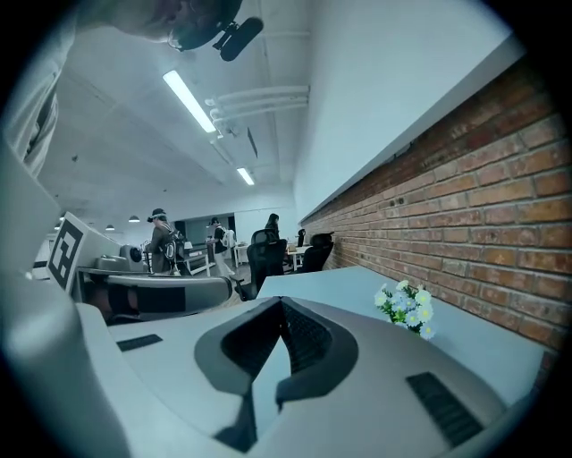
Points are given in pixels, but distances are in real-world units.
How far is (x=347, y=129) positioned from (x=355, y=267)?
1036 millimetres

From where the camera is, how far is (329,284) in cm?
77.6

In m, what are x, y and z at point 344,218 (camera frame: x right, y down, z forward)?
(0.624, -0.102, 1.324)

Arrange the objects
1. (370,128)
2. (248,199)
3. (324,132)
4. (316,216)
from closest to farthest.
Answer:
(370,128) < (324,132) < (316,216) < (248,199)

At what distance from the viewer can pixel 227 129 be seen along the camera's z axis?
5.890 feet

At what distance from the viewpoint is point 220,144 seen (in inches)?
82.09

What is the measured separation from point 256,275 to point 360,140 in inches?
54.77

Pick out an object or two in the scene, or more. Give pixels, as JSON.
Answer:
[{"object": "red brick wall", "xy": [464, 188]}, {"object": "white ceiling", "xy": [117, 134]}]

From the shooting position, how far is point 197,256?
9.796ft

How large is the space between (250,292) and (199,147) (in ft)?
11.057

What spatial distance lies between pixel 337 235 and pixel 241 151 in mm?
2415

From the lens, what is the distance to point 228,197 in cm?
466.2

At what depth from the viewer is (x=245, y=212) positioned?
4.735m

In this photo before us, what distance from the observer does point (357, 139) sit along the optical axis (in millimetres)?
638

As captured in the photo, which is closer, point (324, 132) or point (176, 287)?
point (176, 287)

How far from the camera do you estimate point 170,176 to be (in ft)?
11.775

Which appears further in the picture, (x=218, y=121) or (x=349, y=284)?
(x=218, y=121)

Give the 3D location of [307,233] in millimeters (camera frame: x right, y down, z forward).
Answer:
(671, 127, 3788)
